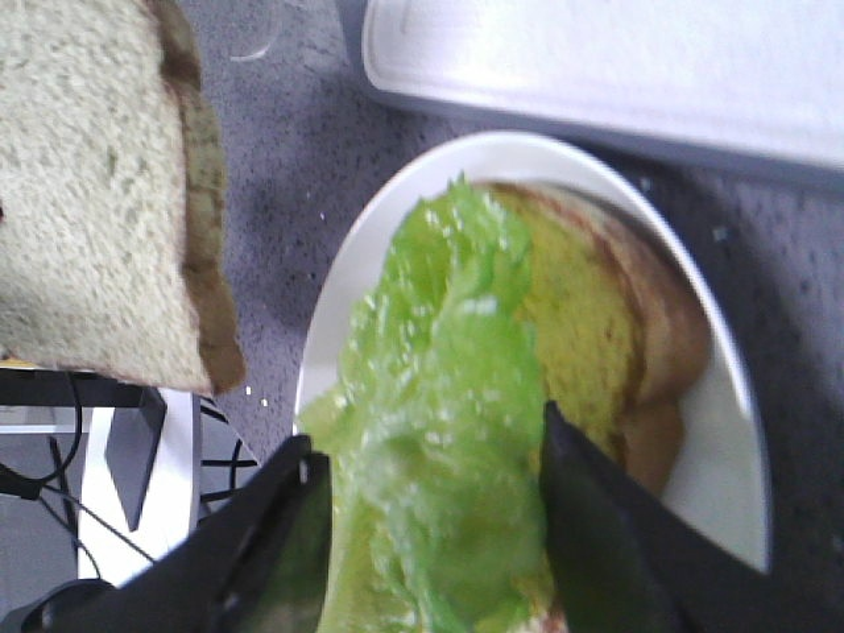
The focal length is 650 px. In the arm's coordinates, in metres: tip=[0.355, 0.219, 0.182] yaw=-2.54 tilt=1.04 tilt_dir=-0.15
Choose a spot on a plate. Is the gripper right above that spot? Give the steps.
Plate: at (719, 487)
Where the gripper would land: (459, 479)
Error right in the image ~ 0.020 m
Error up in the image ~ -0.001 m
Image right, in the arm's axes = (cos(yaw), sin(yaw)) = (cos(-2.54), sin(-2.54)) = (-0.824, -0.566)
Image up, in the arm's axes = (-sin(yaw), cos(yaw)) = (0.566, -0.824)
Move = error right * image right + error up * image up = 0.020 * (-0.824, -0.566) + (-0.001) * (0.566, -0.824) = (-0.017, -0.010) m
Target = tip + move = (0.355, 0.219) + (-0.017, -0.010) = (0.338, 0.209) m
Distance to move = sqrt((-0.017)**2 + (-0.010)**2) = 0.01972 m
Lined up (within 0.02 m)? 0.01972 < 0.02, so yes
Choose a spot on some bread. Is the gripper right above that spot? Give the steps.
Bread: at (115, 290)
Where the gripper would land: (459, 479)
Error right in the image ~ -0.133 m
Error up in the image ~ 0.064 m
Image right, in the arm's axes = (cos(yaw), sin(yaw)) = (cos(-2.54), sin(-2.54)) = (-0.824, -0.566)
Image up, in the arm's axes = (-sin(yaw), cos(yaw)) = (0.566, -0.824)
Move = error right * image right + error up * image up = -0.133 * (-0.824, -0.566) + 0.064 * (0.566, -0.824) = (0.146, 0.023) m
Target = tip + move = (0.355, 0.219) + (0.146, 0.023) = (0.501, 0.242) m
Distance to move = sqrt(0.146**2 + 0.023**2) = 0.148 m
Lined up (within 0.02 m)? 0.148 >= 0.02, so no
